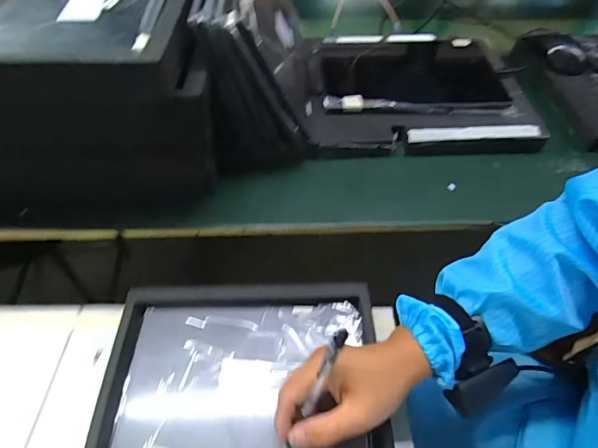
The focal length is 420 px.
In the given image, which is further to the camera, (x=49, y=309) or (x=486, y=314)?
(x=49, y=309)

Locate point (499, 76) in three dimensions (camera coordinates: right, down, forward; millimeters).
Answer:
(285, -210, 590)

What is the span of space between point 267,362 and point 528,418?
30.0cm

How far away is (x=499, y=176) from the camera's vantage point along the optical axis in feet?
1.711

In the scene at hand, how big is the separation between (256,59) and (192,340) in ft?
1.057

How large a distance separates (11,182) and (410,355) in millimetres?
453

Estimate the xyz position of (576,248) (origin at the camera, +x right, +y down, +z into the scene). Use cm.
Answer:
(25.0, 2.2, 37.4)

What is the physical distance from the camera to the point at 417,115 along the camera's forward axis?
21.31 inches

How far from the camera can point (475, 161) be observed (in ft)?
1.744

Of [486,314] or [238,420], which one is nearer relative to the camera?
[486,314]

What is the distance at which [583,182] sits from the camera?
376mm

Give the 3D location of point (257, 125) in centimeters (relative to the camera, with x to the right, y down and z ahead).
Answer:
(-4.7, -11.3, 47.5)

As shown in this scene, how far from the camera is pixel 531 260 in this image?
380 millimetres

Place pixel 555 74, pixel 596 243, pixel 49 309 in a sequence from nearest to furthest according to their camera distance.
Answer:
pixel 596 243 < pixel 49 309 < pixel 555 74

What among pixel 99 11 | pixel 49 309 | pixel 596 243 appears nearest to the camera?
pixel 596 243

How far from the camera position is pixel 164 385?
1.526ft

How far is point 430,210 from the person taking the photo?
51.3 centimetres

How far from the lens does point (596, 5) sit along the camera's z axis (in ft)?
3.097

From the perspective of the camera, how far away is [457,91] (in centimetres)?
57.0

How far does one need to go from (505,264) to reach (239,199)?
0.302 meters

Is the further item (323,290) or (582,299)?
(323,290)

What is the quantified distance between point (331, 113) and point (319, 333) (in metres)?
0.282

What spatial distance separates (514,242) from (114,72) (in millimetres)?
394
